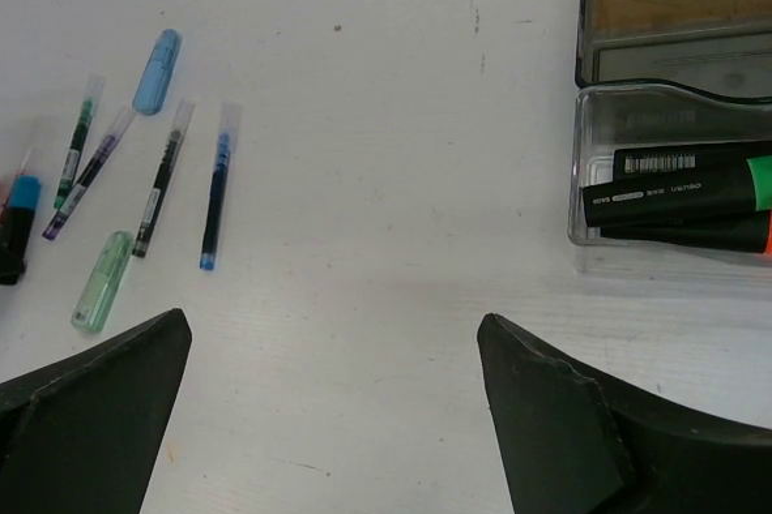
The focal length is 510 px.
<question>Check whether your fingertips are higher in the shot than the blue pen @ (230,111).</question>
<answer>no</answer>
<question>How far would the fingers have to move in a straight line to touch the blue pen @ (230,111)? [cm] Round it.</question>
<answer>33 cm</answer>
